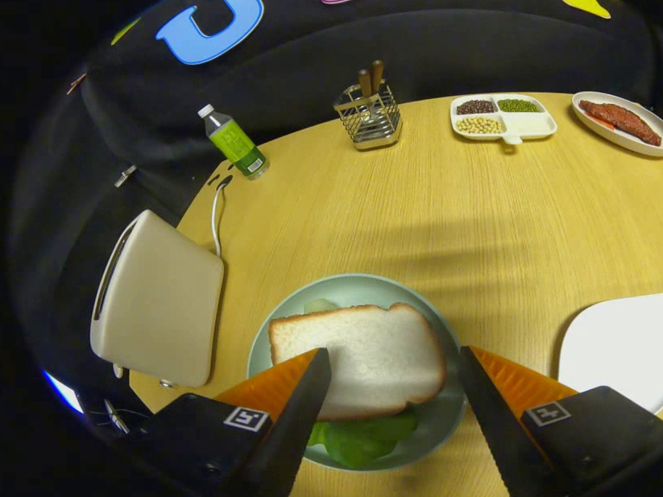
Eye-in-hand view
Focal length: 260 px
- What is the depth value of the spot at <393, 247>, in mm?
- roughly 266 mm
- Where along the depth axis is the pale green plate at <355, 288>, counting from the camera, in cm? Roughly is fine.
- roughly 23 cm
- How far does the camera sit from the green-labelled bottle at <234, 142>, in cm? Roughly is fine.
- roughly 47 cm
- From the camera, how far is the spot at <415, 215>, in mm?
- roughly 277 mm
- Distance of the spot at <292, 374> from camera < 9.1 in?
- yes
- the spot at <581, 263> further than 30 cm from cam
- no
